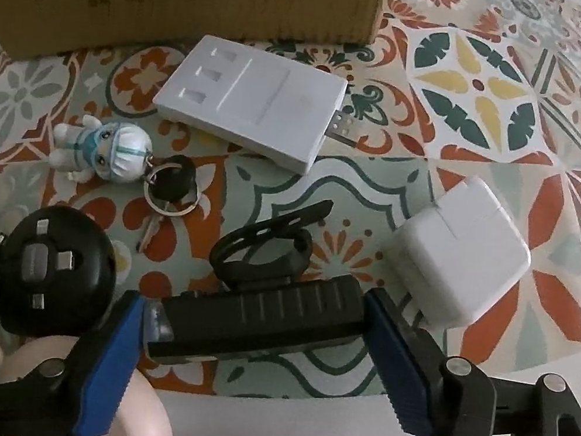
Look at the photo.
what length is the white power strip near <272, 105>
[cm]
~8.7 centimeters
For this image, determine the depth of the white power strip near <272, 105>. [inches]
~5.8 inches
